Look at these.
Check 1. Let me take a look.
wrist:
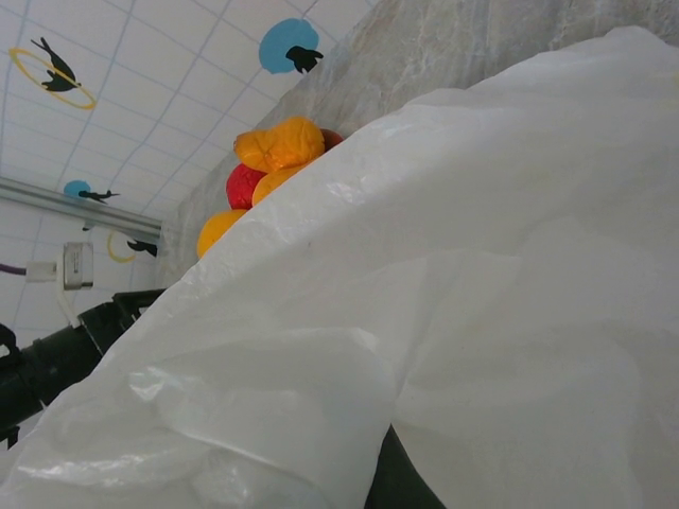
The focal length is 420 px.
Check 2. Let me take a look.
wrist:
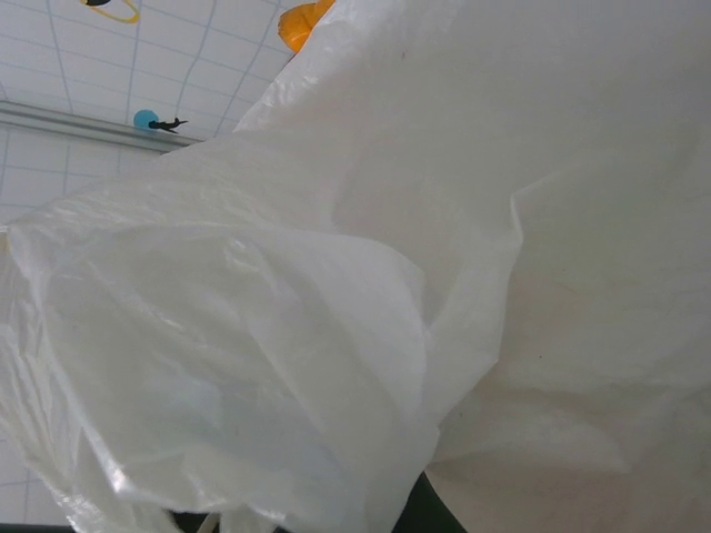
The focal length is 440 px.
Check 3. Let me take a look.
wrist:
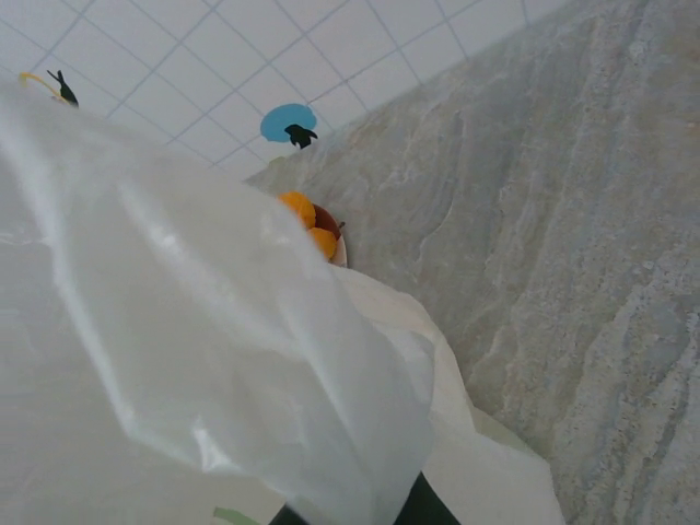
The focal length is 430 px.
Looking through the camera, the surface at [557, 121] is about 36.1 cm away.
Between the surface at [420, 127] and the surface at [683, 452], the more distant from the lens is the surface at [420, 127].
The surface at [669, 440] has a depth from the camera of 23.6 cm.
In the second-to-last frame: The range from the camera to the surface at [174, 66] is 64.6 cm.
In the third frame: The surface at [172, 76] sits 53.0 cm from the camera.
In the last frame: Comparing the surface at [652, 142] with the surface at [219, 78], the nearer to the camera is the surface at [652, 142].
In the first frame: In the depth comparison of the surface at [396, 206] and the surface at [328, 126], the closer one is the surface at [396, 206].
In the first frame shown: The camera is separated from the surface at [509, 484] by 19.0 cm.
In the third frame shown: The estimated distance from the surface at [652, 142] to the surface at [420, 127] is 22.2 cm.
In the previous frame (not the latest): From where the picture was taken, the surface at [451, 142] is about 20.3 cm away.
